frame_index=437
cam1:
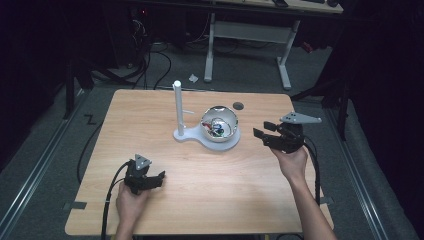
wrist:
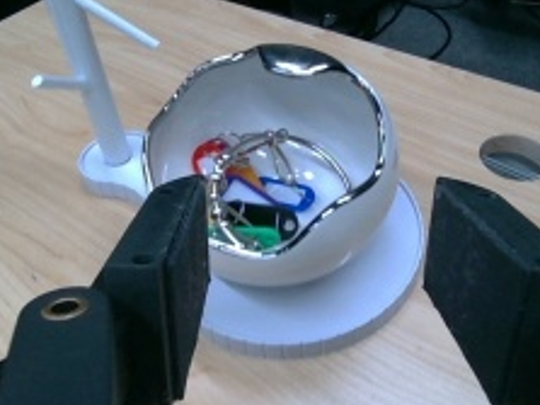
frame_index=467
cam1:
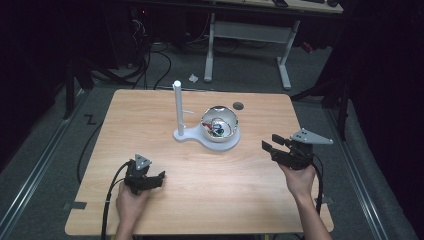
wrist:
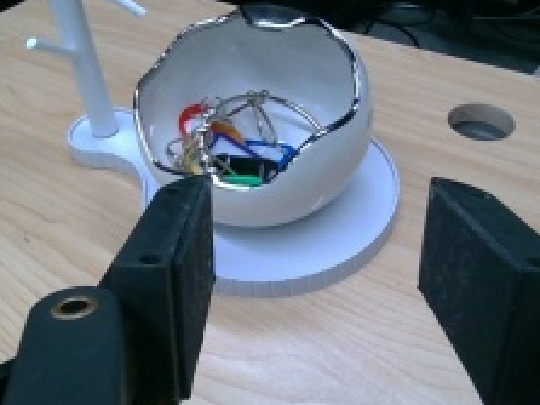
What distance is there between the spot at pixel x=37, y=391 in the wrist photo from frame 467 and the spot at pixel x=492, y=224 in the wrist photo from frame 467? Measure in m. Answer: 0.069 meters.
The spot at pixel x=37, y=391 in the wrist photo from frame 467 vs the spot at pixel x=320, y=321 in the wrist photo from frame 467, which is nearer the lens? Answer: The spot at pixel x=37, y=391 in the wrist photo from frame 467.
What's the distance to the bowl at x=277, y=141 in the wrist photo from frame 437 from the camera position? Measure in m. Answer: 0.321 meters.
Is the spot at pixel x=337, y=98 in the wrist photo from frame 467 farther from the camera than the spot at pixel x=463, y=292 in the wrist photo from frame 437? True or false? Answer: True.
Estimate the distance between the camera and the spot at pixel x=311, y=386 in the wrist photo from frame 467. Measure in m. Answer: 0.261 meters.
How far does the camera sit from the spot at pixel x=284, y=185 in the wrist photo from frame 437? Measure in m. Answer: 0.331 meters.
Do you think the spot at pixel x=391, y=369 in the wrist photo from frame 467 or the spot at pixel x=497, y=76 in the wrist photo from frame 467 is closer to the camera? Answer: The spot at pixel x=391, y=369 in the wrist photo from frame 467.
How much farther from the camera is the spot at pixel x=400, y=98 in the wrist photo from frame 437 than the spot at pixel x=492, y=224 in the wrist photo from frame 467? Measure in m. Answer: 0.349 meters.
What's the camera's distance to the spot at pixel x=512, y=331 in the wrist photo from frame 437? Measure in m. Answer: 0.075 meters.
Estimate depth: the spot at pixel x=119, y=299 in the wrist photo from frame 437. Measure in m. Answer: 0.074 meters.
